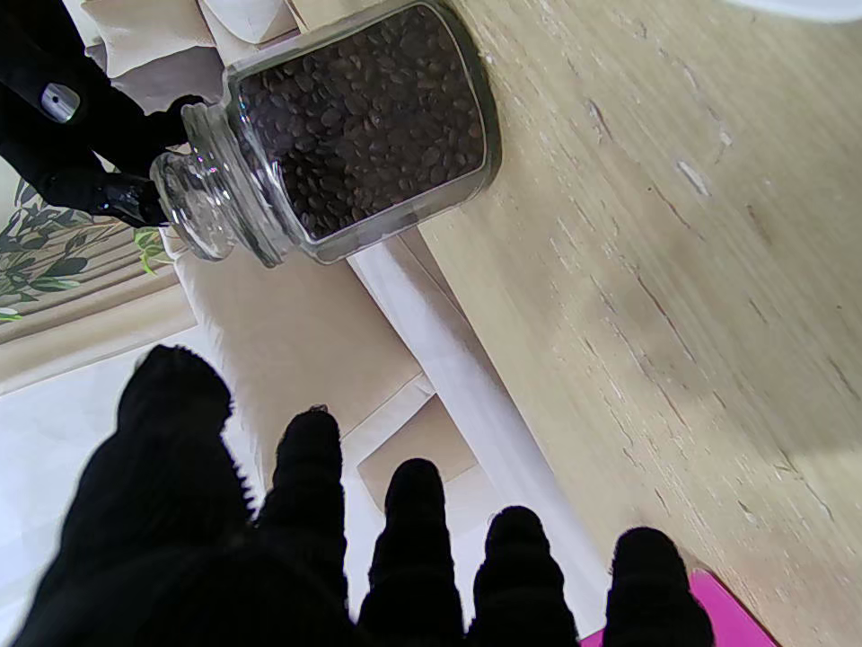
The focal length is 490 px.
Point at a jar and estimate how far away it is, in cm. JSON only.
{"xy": [345, 142], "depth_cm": 23.8}
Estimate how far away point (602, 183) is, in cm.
21.7
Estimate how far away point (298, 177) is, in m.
0.24
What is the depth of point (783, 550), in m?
0.21
